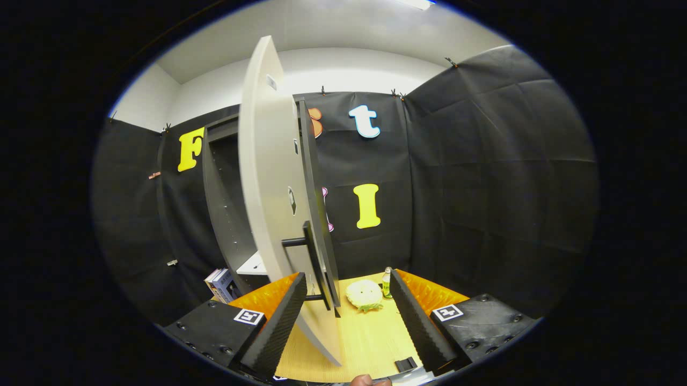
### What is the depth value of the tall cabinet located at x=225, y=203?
58.6 cm or so.

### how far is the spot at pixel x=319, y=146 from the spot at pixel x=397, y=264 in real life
It comes to 109.3 cm.

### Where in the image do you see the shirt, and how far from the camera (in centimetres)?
I don't see the shirt anywhere in the frame.

